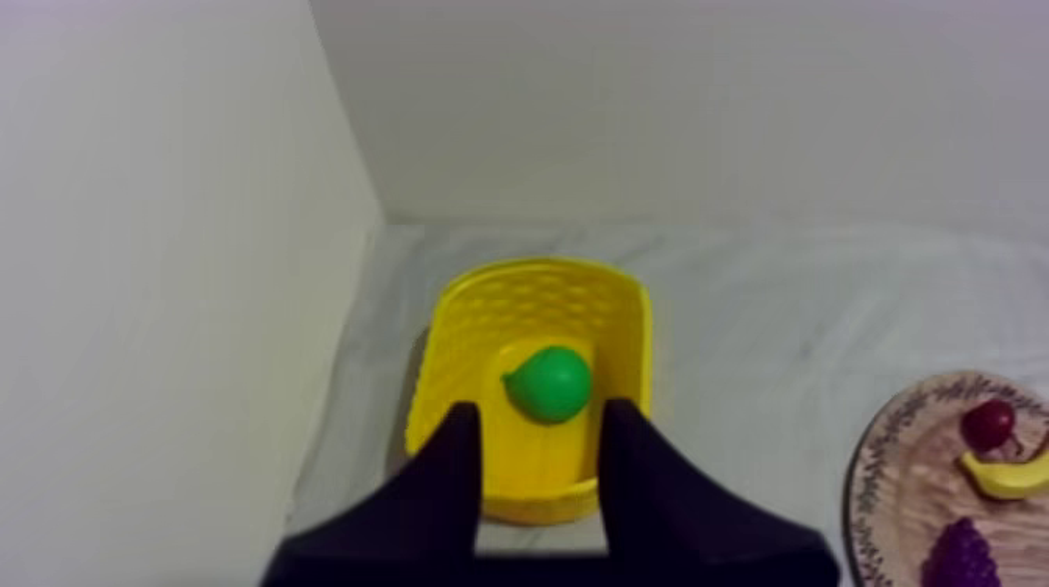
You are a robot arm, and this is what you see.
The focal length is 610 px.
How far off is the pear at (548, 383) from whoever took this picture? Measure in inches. 22.0 in.
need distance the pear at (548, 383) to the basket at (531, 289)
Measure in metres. 0.097 m.
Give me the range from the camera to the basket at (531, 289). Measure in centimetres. 59.7 cm.
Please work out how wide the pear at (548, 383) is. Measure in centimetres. 7.8 cm.
